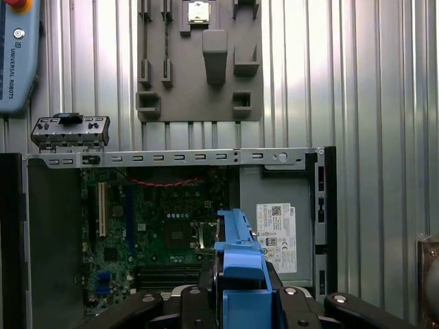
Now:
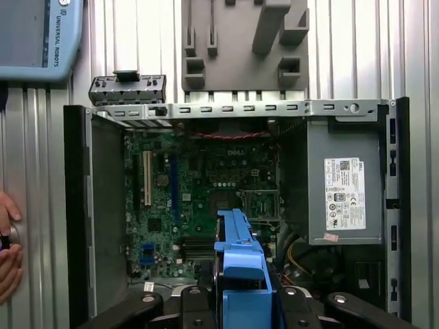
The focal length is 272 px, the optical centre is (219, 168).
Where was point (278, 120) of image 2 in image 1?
[211, 166]
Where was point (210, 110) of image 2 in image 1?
[142, 158]
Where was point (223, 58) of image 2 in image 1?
[179, 89]
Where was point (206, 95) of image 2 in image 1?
[162, 125]
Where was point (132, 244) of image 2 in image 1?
[89, 273]
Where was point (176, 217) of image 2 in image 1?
[131, 247]
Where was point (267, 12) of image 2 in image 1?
[208, 56]
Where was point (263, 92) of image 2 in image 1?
[219, 123]
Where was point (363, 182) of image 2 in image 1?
[295, 227]
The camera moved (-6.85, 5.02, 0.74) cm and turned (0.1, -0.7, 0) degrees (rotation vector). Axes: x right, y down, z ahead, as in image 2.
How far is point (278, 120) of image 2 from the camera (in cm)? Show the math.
In image 1: (211, 166)
Lens distortion: small
Without the rotation = (211, 166) rotated by (-0.1, 0.7, 0) degrees = (214, 166)
Disparity in x = 214 − 278 = -64 px
Pixels from centre = 214 − 219 = -5 px
Depth = (focal length × move right − pixels from centre × move ahead) / disparity = (272 × (-6.85) − (-5) × 0.74) / (-64) = (-1863.2 − (-3.7)) / (-64) = -1859.5 / (-64) = 29.1 cm
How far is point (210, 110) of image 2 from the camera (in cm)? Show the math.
In image 1: (142, 158)
Lens distortion: small
Without the rotation = (142, 158) rotated by (-0.1, 0.7, 0) degrees = (146, 159)
Disparity in x = 146 − 210 = -64 px
Pixels from centre = 146 − 219 = -73 px
Depth = (focal length × move right − pixels from centre × move ahead) / disparity = (272 × (-6.85) − (-73) × 0.74) / (-64) = (-1863.2 − (-54.02)) / (-64) = -1809.18 / (-64) = 28.3 cm
